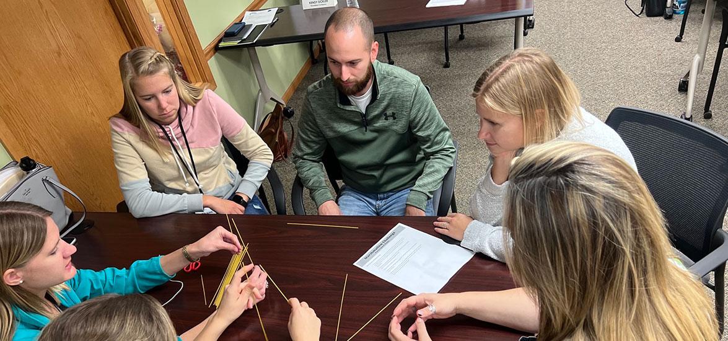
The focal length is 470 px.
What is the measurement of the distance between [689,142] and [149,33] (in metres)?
2.64

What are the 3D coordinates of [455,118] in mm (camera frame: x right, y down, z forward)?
(678, -385, 3488)

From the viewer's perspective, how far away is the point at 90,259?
1589 millimetres

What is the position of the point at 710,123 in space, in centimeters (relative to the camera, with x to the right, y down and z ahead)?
(215, -29, 290)

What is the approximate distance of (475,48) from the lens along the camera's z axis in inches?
177

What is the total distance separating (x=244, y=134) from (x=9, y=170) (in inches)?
34.3

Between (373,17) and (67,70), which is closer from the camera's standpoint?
(67,70)

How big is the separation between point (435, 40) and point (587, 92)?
71.1 inches

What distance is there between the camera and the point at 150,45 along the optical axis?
2.70 m

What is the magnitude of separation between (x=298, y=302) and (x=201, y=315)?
0.30 meters

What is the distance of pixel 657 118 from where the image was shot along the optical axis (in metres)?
1.46

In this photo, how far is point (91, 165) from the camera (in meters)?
2.35

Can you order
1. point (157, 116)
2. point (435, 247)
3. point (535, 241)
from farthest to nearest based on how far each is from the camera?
1. point (157, 116)
2. point (435, 247)
3. point (535, 241)

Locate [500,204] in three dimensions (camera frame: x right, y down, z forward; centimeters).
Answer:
(43, 11, 148)

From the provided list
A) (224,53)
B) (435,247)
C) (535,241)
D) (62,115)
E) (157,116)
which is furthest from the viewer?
(224,53)

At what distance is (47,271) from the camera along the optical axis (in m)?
1.16

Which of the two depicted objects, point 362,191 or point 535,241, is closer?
point 535,241

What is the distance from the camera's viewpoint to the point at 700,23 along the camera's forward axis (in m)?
4.11

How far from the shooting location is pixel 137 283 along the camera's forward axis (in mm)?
1398

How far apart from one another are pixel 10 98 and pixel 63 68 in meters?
0.32

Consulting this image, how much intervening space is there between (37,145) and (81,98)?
1.17ft

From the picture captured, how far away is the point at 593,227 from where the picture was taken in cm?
74

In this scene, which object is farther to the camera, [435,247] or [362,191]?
[362,191]
